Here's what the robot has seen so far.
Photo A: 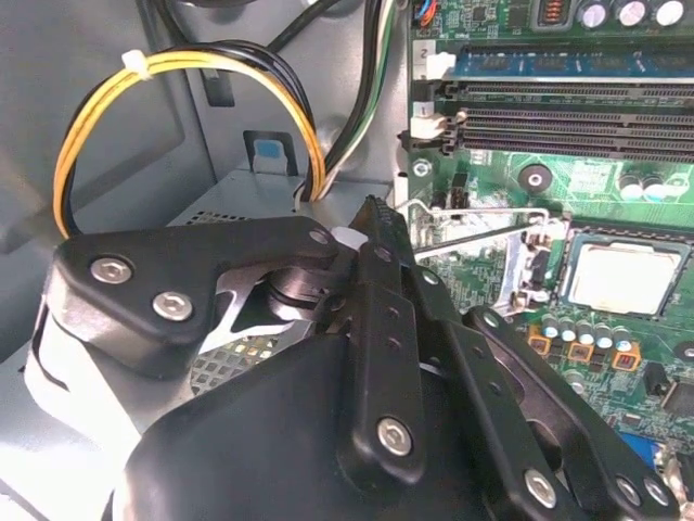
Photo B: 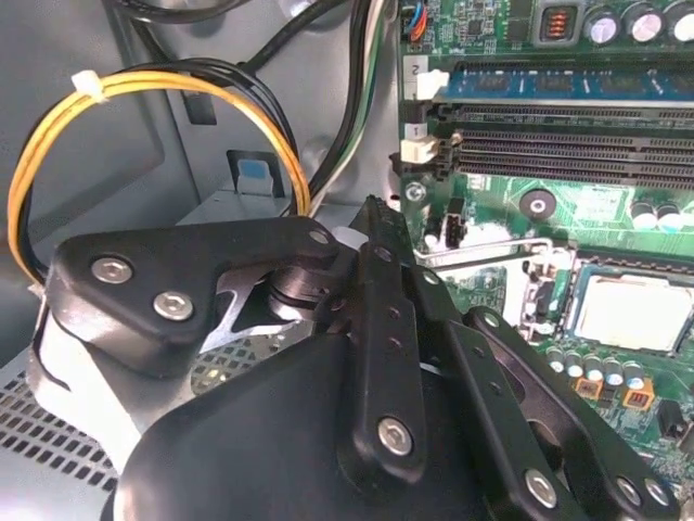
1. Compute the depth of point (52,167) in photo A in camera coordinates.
The scene depth at point (52,167) in photo A is 149 mm.
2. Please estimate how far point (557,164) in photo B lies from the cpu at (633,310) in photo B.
The distance from point (557,164) in photo B to the cpu at (633,310) in photo B is 64 mm.
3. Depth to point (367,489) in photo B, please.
The range from the camera to point (367,489) in photo B is 62 mm.
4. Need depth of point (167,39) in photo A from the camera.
The image puts point (167,39) in photo A at a depth of 189 mm.
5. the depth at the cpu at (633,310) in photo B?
By my estimate, the cpu at (633,310) in photo B is 153 mm from the camera.
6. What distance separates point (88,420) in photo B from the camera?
Relative to the camera, point (88,420) in photo B sits at a depth of 75 mm.
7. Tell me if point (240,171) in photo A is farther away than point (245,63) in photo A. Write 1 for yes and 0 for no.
1
